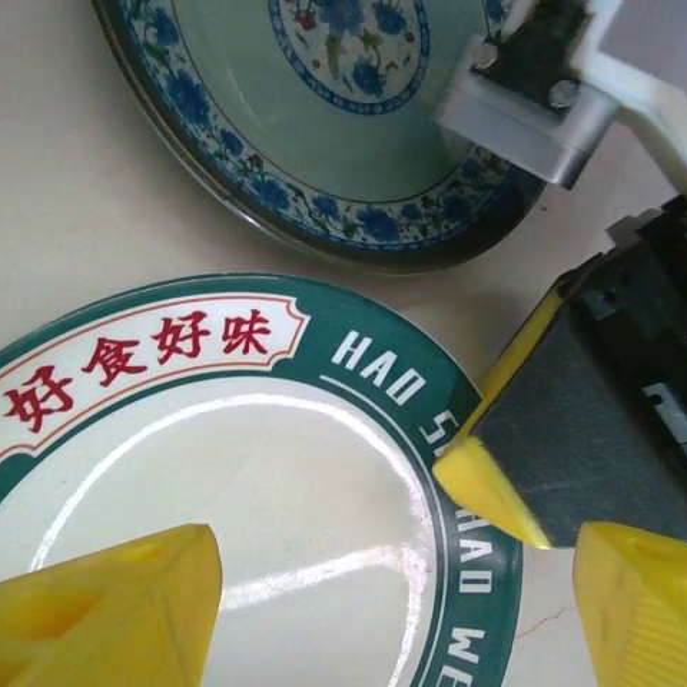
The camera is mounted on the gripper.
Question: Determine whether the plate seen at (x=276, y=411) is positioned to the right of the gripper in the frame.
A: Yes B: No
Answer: B: No

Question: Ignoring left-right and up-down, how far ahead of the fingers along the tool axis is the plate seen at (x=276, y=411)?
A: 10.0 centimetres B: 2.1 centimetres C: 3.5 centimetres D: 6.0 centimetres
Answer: D: 6.0 centimetres

